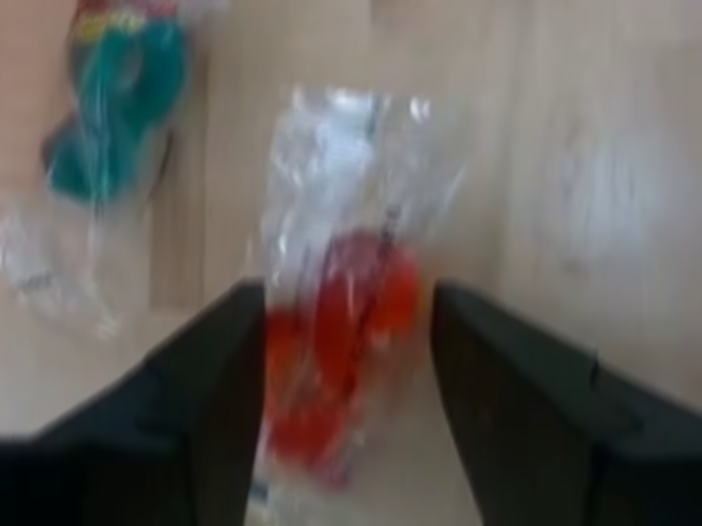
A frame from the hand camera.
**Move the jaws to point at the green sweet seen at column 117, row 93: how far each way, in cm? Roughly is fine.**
left 4, up 3

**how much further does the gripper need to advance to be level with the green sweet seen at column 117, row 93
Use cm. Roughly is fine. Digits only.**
2

